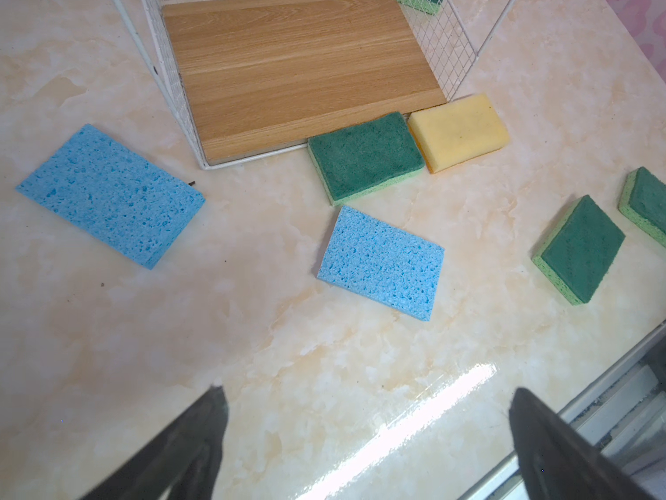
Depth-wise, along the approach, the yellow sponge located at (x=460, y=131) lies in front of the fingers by 0.310 m.
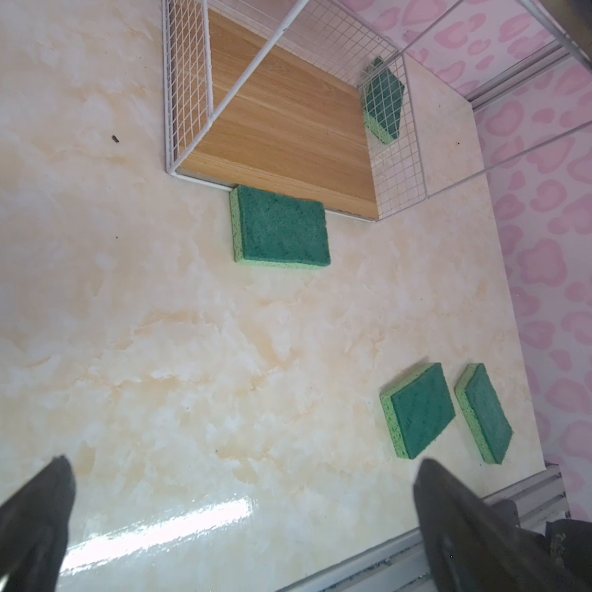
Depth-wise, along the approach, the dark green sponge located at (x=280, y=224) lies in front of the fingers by 0.285 m.
